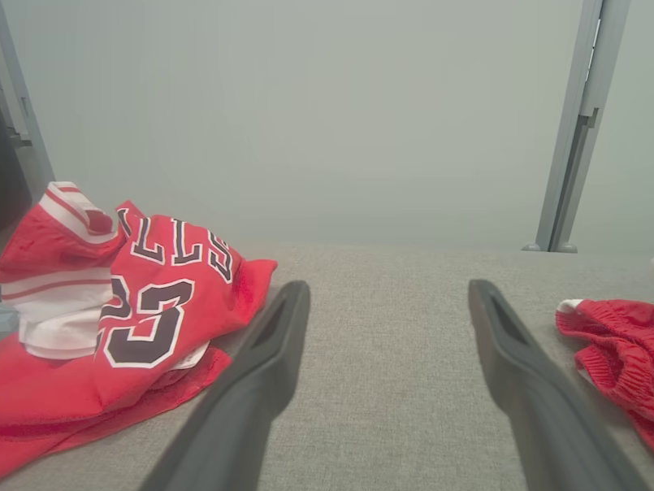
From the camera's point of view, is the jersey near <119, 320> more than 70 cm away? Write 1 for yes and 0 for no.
0
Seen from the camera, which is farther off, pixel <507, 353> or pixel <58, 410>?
pixel <58, 410>
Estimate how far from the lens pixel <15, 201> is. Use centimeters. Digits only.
174.1
